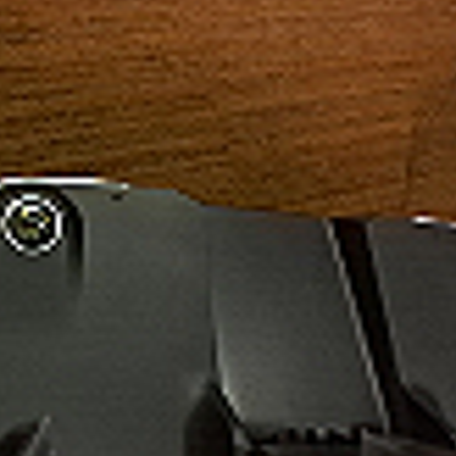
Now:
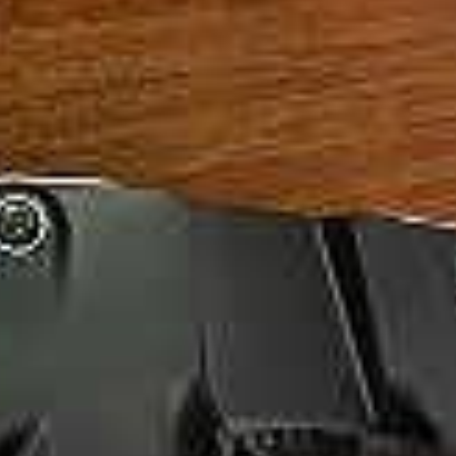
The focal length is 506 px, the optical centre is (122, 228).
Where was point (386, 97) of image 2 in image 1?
[403, 90]
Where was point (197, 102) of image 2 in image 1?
[212, 95]
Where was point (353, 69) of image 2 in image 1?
[369, 62]
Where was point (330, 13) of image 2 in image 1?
[346, 5]
